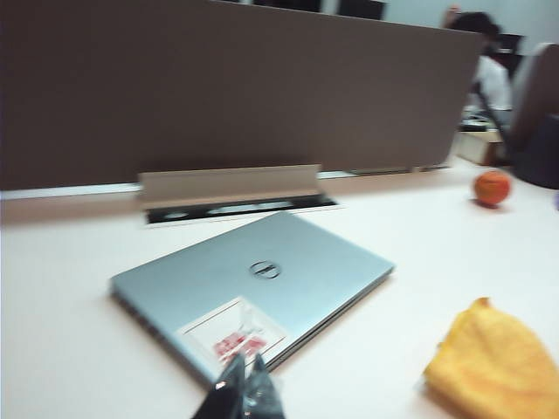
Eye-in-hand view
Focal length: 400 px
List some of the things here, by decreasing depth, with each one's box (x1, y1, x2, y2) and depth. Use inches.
1. cardboard box: [456, 131, 502, 166]; 45.9 in
2. gray office chair: [506, 44, 559, 189]; 41.7 in
3. orange fruit: [473, 170, 511, 205]; 33.6 in
4. silver laptop: [112, 211, 394, 383]; 19.9 in
5. yellow cloth: [424, 298, 559, 419]; 16.5 in

